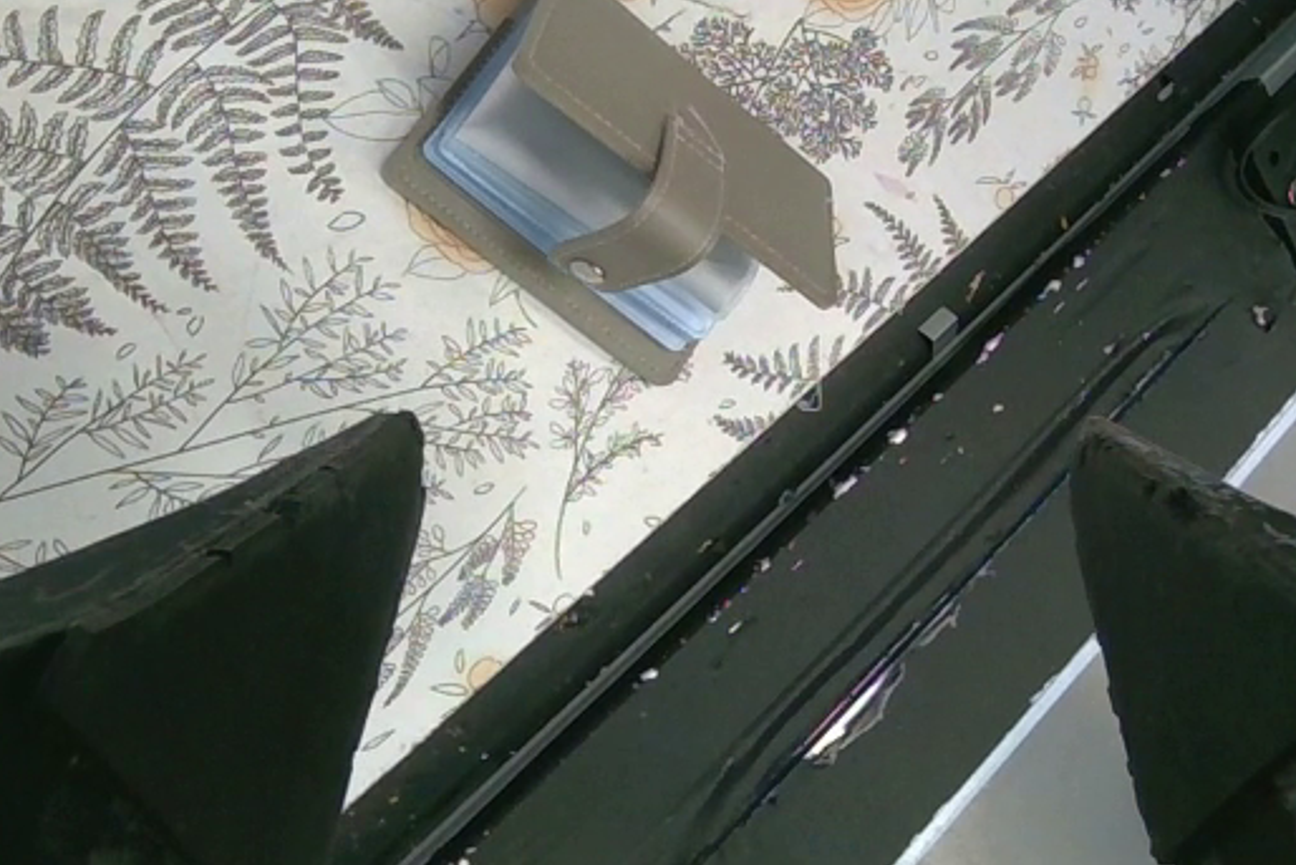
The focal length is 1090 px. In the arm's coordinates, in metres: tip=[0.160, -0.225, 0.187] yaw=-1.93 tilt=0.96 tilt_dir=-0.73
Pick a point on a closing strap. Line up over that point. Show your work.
Closing strap: at (641, 250)
Going straight down, the gripper lands at: (464, 366)
Gap right in the image ≈ 0.037 m
Gap up in the image ≈ 0.031 m
Image right, in the arm's axes = (cos(yaw), sin(yaw)) = (cos(-1.93), sin(-1.93)) = (-0.352, -0.936)
Image up, in the arm's axes = (-sin(yaw), cos(yaw)) = (0.936, -0.352)
Move = gap right × image right + gap up × image up = 0.037 × (-0.352, -0.936) + 0.031 × (0.936, -0.352) = (0.016, -0.046) m
Goal = tip + move = (0.160, -0.225) + (0.016, -0.046) = (0.176, -0.271) m
Length of the move = √(0.016² + (-0.046)²) = 0.049 m
Lined up already (within 0.02 m)? 0.049 ≥ 0.02, so no
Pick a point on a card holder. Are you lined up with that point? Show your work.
Card holder: at (581, 162)
Going straight down, the gripper lands at: (464, 366)
Gap right in the image ≈ 0.028 m
Gap up in the image ≈ 0.056 m
Image right, in the arm's axes = (cos(yaw), sin(yaw)) = (cos(-1.93), sin(-1.93)) = (-0.352, -0.936)
Image up, in the arm's axes = (-sin(yaw), cos(yaw)) = (0.936, -0.352)
Move = gap right × image right + gap up × image up = 0.028 × (-0.352, -0.936) + 0.056 × (0.936, -0.352) = (0.043, -0.046) m
Goal = tip + move = (0.160, -0.225) + (0.043, -0.046) = (0.203, -0.271) m
Length of the move = √(0.043² + (-0.046)²) = 0.063 m
Lined up (within 0.02 m)? 0.063 ≥ 0.02, so no
